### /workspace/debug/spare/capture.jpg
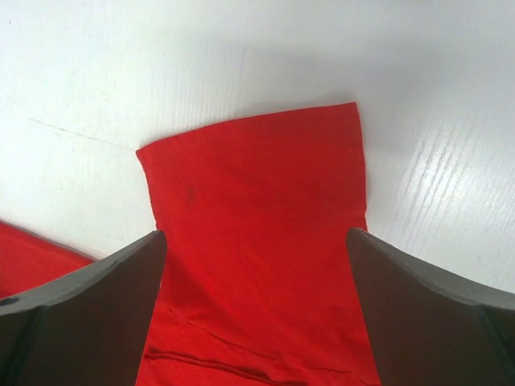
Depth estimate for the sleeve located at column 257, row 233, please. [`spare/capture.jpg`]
0.236 m
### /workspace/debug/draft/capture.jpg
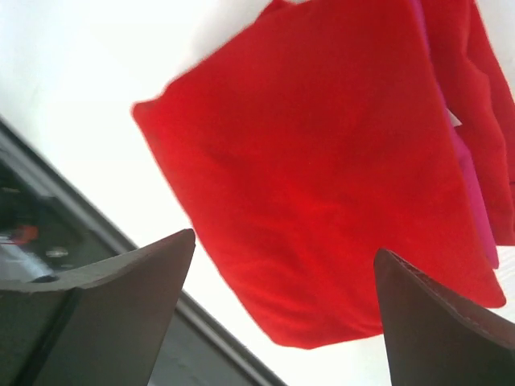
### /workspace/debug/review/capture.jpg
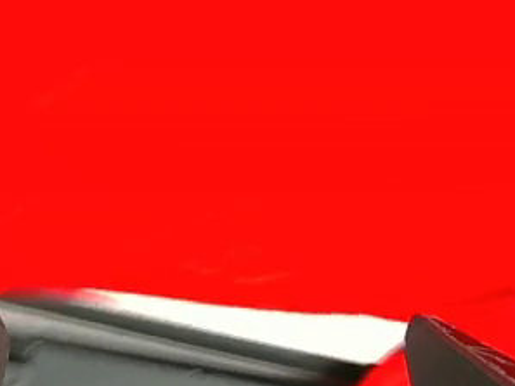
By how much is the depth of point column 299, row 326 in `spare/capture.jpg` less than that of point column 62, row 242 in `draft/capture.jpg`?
0.089 m
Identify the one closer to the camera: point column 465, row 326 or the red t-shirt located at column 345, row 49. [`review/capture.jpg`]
the red t-shirt located at column 345, row 49
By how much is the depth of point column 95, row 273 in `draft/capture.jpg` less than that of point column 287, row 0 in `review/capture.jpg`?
0.174 m
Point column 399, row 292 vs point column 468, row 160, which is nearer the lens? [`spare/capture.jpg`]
point column 399, row 292
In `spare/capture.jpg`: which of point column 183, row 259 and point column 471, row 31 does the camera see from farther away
point column 183, row 259
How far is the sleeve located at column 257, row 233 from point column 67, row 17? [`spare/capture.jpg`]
0.211 m
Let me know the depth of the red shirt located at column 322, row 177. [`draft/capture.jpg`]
0.232 m
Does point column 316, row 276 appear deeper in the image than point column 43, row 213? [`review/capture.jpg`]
yes
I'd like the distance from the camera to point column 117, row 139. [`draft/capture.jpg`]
0.288 m
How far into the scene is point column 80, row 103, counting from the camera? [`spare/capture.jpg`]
0.252 m
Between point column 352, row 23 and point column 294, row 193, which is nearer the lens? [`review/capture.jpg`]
point column 352, row 23
